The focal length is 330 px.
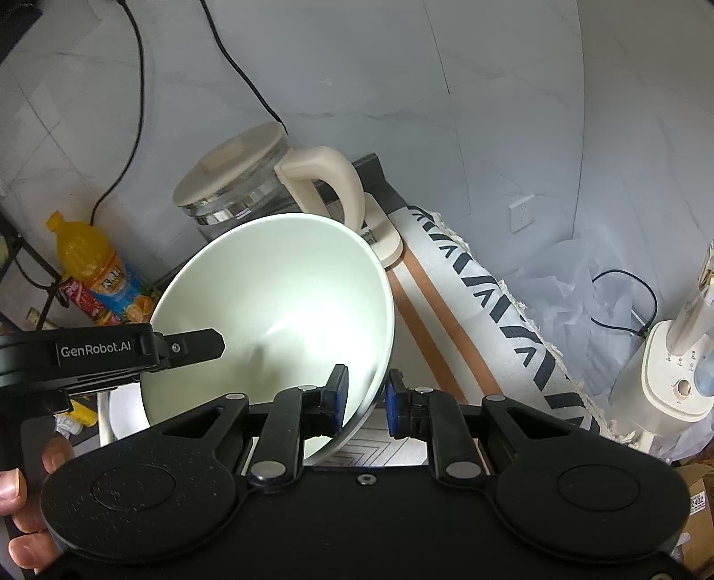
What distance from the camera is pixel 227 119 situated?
0.39 meters

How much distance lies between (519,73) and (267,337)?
63.8cm

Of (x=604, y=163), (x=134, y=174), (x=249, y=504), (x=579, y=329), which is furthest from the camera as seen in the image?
(x=579, y=329)

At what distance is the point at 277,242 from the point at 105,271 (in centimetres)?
39.0

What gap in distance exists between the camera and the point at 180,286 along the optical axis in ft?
0.57

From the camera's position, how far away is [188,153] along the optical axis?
403 mm

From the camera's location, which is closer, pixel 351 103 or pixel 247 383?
pixel 247 383

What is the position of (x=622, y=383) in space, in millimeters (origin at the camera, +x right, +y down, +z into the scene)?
(556, 194, 546)

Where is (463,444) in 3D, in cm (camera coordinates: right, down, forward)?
(2.1, 3.3, 6.6)

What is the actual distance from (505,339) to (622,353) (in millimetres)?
653

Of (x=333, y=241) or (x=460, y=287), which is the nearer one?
(x=333, y=241)

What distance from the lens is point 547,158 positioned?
0.66 m

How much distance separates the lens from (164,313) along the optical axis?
16.6 cm

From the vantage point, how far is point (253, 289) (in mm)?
194

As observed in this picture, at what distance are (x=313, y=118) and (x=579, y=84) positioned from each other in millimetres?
615

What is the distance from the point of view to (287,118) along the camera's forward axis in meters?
0.43

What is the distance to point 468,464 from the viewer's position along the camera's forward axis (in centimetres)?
5.7

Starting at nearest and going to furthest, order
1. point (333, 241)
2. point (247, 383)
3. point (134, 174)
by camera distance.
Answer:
point (333, 241) → point (247, 383) → point (134, 174)

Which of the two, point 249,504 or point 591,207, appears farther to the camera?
point 591,207

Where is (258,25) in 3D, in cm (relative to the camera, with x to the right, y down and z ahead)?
(-14.4, -35.7, 31.4)

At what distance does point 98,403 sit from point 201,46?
0.55 metres

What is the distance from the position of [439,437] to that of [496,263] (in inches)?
33.63

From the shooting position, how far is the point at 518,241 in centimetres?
82.0
